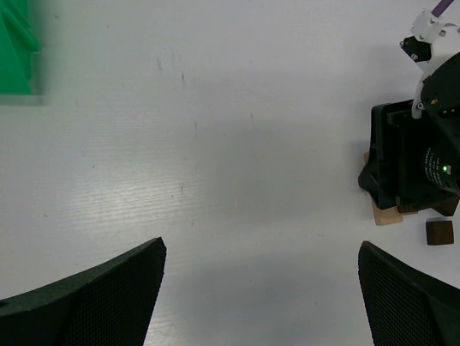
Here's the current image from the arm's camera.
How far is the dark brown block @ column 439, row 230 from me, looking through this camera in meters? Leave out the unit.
0.416

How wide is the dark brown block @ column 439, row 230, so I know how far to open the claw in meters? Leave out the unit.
0.033

